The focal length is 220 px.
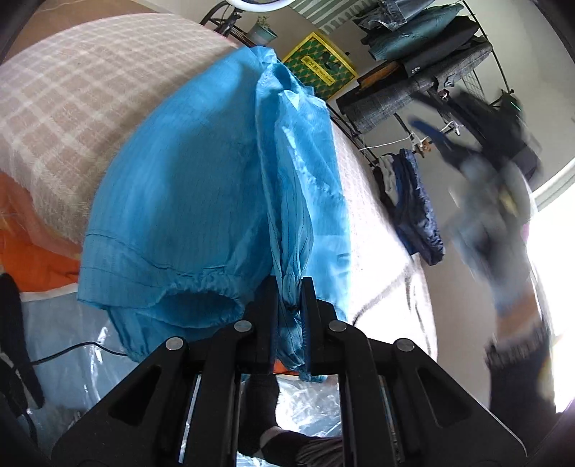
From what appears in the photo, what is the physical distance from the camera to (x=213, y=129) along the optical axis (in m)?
0.202

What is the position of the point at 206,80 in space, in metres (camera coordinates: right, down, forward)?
(-0.108, -0.195, 0.229)

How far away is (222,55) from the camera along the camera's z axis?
352 millimetres

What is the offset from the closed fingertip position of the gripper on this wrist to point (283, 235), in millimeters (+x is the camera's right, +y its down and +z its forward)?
(-3, -30, 5)

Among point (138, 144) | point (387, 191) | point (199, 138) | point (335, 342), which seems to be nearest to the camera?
point (335, 342)

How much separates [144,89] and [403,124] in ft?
4.234

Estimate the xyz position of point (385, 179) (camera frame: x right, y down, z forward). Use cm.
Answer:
(29.8, -14.9, 62.0)

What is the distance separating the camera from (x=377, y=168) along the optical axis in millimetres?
702

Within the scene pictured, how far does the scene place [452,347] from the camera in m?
0.800

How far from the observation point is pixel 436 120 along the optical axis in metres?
1.173

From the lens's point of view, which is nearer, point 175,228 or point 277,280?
point 277,280

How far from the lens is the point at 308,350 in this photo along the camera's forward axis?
7.1 centimetres

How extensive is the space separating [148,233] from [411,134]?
1326 mm

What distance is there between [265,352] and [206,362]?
21mm

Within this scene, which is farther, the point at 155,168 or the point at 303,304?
the point at 155,168

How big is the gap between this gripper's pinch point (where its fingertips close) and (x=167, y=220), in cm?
9.3

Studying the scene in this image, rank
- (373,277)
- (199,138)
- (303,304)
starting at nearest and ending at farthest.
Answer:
(303,304) < (199,138) < (373,277)

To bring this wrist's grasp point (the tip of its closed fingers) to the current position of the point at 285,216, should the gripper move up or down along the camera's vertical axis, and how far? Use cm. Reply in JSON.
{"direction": "up", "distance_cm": 4.2}

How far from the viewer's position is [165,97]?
191mm

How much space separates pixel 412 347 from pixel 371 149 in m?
1.631

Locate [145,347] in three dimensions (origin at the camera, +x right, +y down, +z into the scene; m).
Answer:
(-0.082, 0.069, 0.093)

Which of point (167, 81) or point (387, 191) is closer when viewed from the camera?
point (167, 81)

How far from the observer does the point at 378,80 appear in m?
0.884

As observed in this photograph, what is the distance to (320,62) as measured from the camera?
848 mm

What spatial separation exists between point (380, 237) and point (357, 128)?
0.759 meters

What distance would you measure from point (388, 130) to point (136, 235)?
1550mm

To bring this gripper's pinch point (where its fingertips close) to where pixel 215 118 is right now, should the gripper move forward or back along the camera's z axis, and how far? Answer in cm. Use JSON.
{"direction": "forward", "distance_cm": 8.1}
